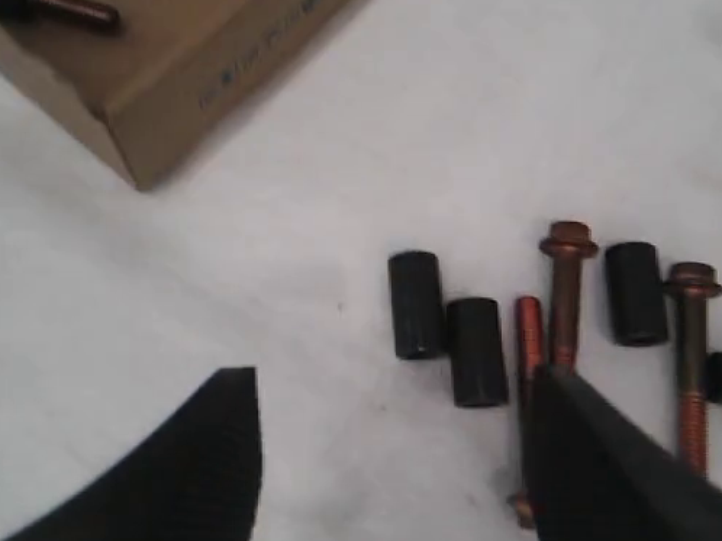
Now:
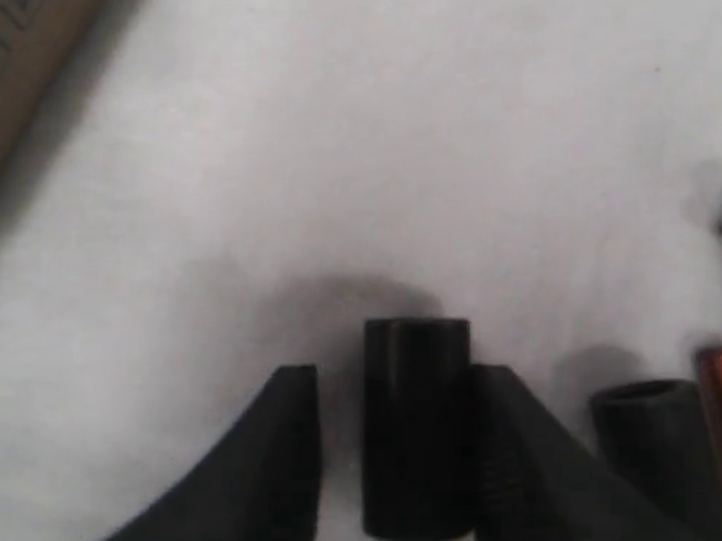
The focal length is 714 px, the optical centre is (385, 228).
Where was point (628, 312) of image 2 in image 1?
[485, 275]
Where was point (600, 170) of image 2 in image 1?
[490, 205]
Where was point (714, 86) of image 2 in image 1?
[558, 185]
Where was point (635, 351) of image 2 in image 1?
[484, 294]
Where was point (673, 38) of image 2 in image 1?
[543, 157]
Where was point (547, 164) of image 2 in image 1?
[464, 194]
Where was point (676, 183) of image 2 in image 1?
[527, 223]
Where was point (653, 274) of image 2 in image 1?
[503, 261]
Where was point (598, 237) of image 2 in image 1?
[480, 235]
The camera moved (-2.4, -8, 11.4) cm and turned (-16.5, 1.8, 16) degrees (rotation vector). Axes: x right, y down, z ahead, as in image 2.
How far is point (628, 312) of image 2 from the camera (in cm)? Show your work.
In image 1: (485, 275)
Lens distortion: small
With the camera's turn undone = (485, 275) rotated by (16.5, -1.8, -16) degrees = (445, 42)
Disparity in y = 42 - 312 = -270 px
Pixels from centre = 42 - 228 = -186 px
Depth = (focal length * move down - pixels from centre * move ahead) / disparity = (714 * (-8) - (-186) * 11.4) / (-270) = (-5712 - (-2120.4)) / (-270) = -3591.6 / (-270) = 13.3 cm
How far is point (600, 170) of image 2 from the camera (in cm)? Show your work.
In image 1: (490, 205)
Lens distortion: small
With the camera's turn undone = (490, 205) rotated by (16.5, -1.8, -16) degrees = (432, -33)
Disparity in y = -33 - 170 = -203 px
Pixels from centre = -33 - 228 = -261 px
Depth = (focal length * move down - pixels from centre * move ahead) / disparity = (714 * (-8) - (-261) * 11.4) / (-203) = (-5712 - (-2975.4)) / (-203) = -2736.6 / (-203) = 13.5 cm
